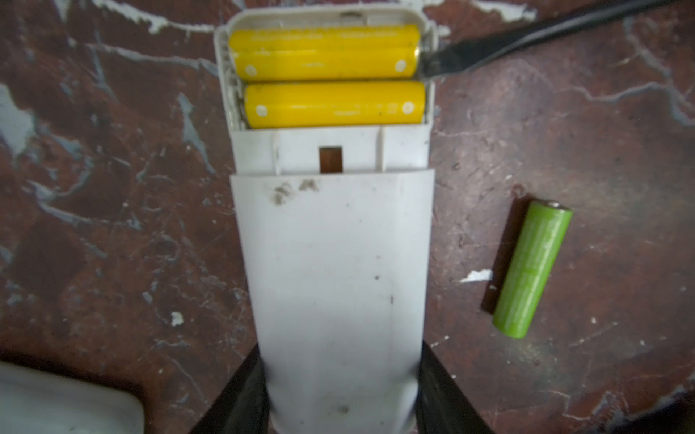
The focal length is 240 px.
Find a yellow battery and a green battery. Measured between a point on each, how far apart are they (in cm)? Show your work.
Yellow battery: at (336, 103), depth ≈ 6.1 cm
Green battery: at (546, 222), depth ≈ 7.1 cm
Gap in the image plane ≈ 6.7 cm
Depth gap = 7.1 - 6.1 = 1.0 cm
Straight-line distance = √(gap in the image plane² + depth gap²) = √(6.7² + 1.0²) = 6.8 cm
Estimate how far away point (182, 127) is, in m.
0.074
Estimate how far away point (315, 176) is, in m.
0.061
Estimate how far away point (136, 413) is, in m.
0.099
